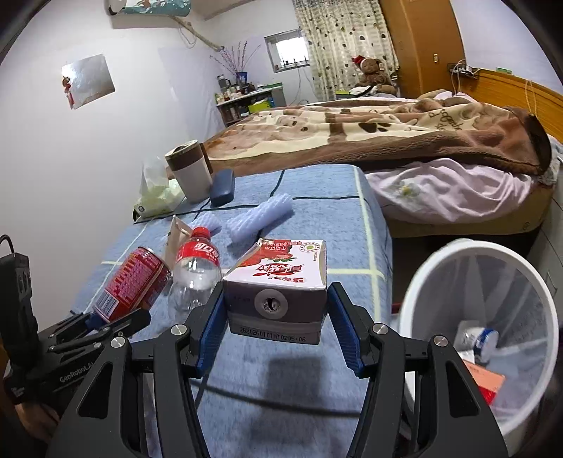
1. Next, the distance between the spot at 209,119 and the spot at 251,203. [inches]
85.9 in
2. Next, the distance between the spot at 432,225 and the spot at 222,86. [inches]
108.0 in
3. Next, the distance between the spot at 250,188 and the spot at 371,345. [inches]
16.9 in
4. Depth estimate for the spot at 222,86, please. [inches]
86.9 in
5. the spot at 371,345 vs the spot at 209,119, which is further away
the spot at 209,119
